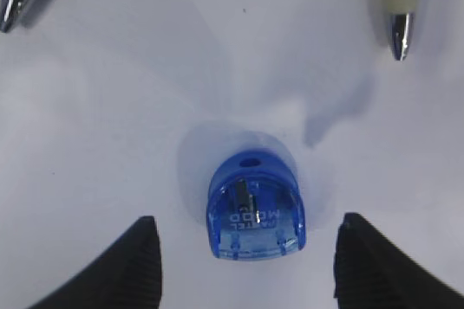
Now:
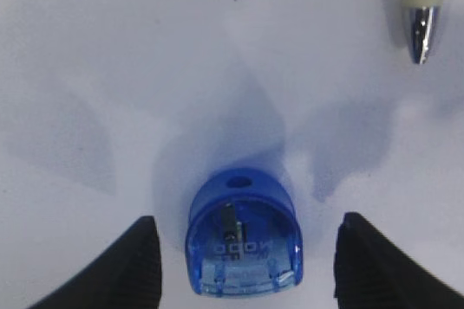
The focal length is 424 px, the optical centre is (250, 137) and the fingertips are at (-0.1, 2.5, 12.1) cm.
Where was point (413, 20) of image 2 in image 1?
[393, 24]
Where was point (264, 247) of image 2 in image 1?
[272, 215]
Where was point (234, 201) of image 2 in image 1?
[246, 178]
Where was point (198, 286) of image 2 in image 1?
[217, 250]
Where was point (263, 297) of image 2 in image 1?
[272, 259]
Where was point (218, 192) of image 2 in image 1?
[232, 171]
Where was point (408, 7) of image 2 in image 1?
[389, 12]
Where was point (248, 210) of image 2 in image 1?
[258, 186]
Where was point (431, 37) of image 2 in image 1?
[409, 36]
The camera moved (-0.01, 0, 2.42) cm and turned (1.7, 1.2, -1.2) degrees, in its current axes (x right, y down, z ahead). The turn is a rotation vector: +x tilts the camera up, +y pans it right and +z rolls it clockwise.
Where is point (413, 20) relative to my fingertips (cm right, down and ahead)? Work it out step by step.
Match in image 1: (393, 24)
Lens distortion: small
Without the rotation = (393, 24) rotated by (-1.7, -1.2, 1.2) degrees = (384, 41)
Parallax in x = 384 − 413 = -29 px
Pixels from centre = 384 − 250 = 134 px
Depth = (focal length × move right − pixels from centre × move ahead) ÷ parallax = (424 × (-0.01) − 134 × 2.42) ÷ (-29) = (-4.24 − 324.28) ÷ (-29) = -328.52 ÷ (-29) = 11.3 cm
Right of the camera = (x − centre x) × depth ÷ focal length = (413 − 250) × 11.3 ÷ 424 = 4.3 cm
Down from the camera = (y − centre y) × depth ÷ focal length = (20 − 137) × 11.3 ÷ 424 = -3.1 cm
From the fingertips = (right, down, depth) − fingertips = (4.3, -3.1, 11.3) − (-0.1, 2.5, 12.1) = (4.4, -5.6, -0.8) cm
Is that point where the fingertips would close? no
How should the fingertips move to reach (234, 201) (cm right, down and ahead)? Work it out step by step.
Match in image 1: (246, 178)
Lens distortion: small
Without the rotation = (246, 178) rotated by (-1.7, -1.2, 1.2) degrees = (236, 191)
Parallax in y = 191 − 201 = -10 px
Pixels from centre = 191 − 137 = 54 px
Depth = (focal length × move down − pixels from centre × move ahead) ÷ parallax = (424 × 0 − 54 × 2.42) ÷ (-10) = (0 − 130.68) ÷ (-10) = -130.68 ÷ (-10) = 13.1 cm
Right of the camera = (x − centre x) × depth ÷ focal length = (234 − 250) × 13.1 ÷ 424 = -0.5 cm
Down from the camera = (y − centre y) × depth ÷ focal length = (201 − 137) × 13.1 ÷ 424 = 2.0 cm
From the fingertips = (right, down, depth) − fingertips = (-0.5, 2.0, 13.1) − (-0.1, 2.5, 12.1) = (-0.4, -0.5, 1.0) cm
Is that point where the fingertips would close? maybe
